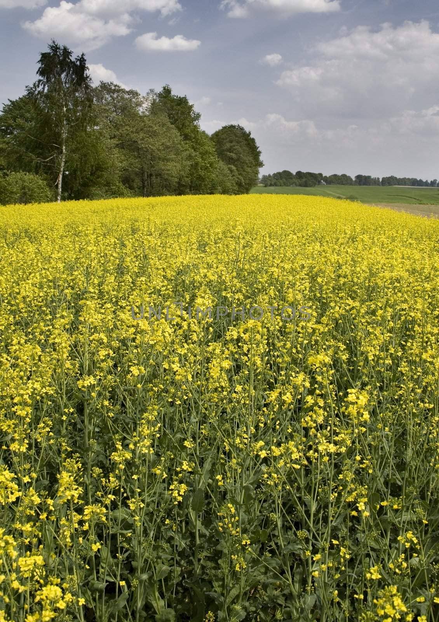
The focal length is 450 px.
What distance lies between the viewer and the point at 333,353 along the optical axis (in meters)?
4.22

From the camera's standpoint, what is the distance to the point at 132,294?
531 centimetres

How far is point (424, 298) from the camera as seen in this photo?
5.52 meters

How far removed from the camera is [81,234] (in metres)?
11.2

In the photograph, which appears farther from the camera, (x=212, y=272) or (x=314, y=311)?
(x=212, y=272)

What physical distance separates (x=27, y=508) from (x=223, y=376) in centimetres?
143

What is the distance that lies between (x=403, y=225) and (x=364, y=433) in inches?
499

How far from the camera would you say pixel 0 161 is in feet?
99.9

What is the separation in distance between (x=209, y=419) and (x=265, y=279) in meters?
3.16

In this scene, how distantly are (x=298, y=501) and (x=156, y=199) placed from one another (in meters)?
25.5

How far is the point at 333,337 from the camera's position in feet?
17.3

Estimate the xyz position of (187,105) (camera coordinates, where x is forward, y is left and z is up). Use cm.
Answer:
(5081, 357, 2318)

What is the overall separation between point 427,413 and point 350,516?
1.46 m

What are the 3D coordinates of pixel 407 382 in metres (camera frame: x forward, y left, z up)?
(3.19, -1.33, -0.51)

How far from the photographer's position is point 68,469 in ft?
8.12

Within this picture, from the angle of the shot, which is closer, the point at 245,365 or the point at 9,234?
the point at 245,365

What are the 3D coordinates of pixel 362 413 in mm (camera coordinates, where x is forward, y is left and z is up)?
(2732, -868, -618)

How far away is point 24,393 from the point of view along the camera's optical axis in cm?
281

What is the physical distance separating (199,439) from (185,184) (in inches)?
1859

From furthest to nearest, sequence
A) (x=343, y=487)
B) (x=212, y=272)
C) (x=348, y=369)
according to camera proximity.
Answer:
(x=212, y=272) > (x=348, y=369) > (x=343, y=487)

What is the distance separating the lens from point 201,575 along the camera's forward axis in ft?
9.06

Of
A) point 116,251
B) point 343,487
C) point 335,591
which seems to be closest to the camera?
point 335,591
